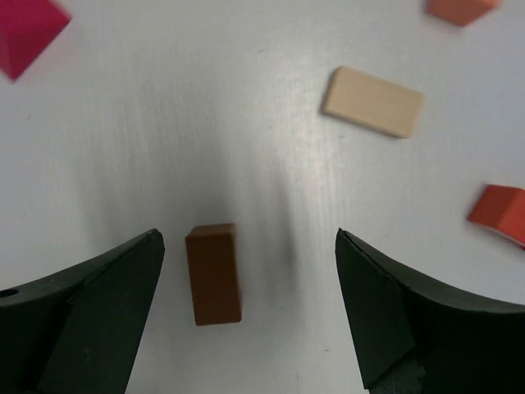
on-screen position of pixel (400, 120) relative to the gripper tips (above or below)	above
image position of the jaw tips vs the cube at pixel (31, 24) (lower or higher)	lower
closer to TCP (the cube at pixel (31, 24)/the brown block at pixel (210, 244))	the brown block
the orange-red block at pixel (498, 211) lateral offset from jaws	right: 0.161 m
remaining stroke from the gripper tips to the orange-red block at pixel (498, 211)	0.046 m
